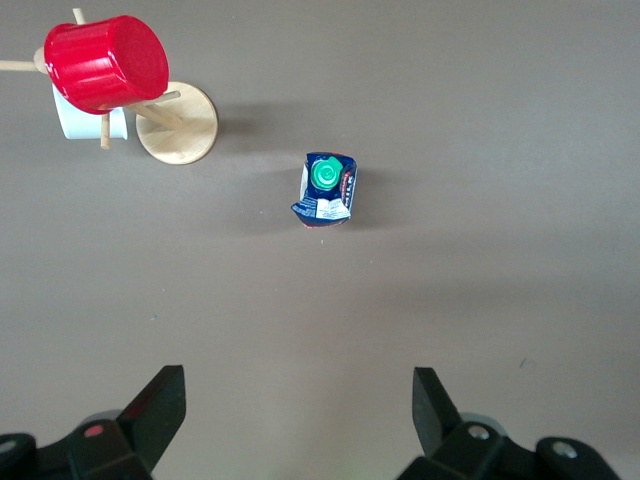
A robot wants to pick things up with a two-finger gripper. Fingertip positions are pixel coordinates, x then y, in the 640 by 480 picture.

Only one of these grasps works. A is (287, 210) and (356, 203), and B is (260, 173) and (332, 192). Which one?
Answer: A

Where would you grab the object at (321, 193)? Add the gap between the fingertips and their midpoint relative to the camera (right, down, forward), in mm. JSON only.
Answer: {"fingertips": [[296, 186], [357, 197]], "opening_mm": 72, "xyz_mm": [5, -60, 446]}

